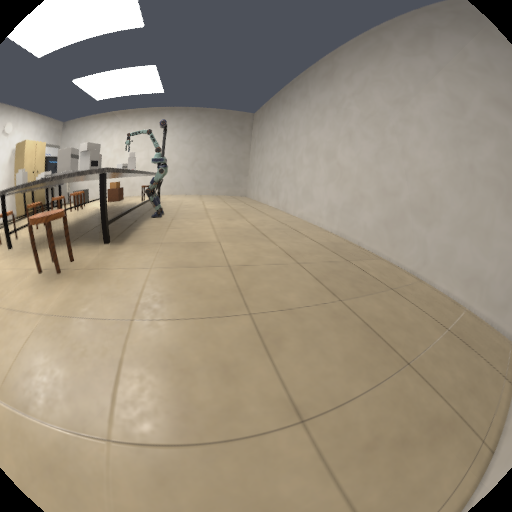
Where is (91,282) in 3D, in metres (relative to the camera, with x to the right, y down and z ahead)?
(-1.107, 0.178, 1.020)

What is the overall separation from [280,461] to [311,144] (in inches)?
166.50

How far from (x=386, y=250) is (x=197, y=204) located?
4175 millimetres

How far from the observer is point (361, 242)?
2.46 meters

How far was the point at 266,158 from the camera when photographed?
5.69 metres

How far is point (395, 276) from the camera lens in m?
1.61

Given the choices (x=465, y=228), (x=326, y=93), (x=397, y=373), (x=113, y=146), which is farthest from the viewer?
(x=113, y=146)

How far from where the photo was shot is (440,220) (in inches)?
52.54

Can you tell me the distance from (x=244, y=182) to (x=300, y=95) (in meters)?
4.58

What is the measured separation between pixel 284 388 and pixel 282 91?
6316mm

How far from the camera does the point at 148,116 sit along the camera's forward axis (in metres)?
5.56

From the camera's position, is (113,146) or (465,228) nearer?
(465,228)

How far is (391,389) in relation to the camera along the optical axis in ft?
1.77

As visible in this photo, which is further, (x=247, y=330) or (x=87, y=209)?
(x=87, y=209)

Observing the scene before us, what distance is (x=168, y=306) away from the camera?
96.2 centimetres

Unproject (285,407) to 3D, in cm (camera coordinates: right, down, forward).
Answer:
(9.6, 49.4, 51.7)

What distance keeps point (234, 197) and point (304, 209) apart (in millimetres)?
3975

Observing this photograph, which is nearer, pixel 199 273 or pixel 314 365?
pixel 314 365

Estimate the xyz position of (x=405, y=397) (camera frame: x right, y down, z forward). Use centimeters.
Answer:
(58.7, 55.5, 48.7)

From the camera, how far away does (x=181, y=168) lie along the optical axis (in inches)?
267.85

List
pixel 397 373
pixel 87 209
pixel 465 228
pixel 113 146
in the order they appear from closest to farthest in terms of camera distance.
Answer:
pixel 397 373, pixel 465 228, pixel 87 209, pixel 113 146

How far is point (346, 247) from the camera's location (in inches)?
92.38

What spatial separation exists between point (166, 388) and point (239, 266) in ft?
3.55
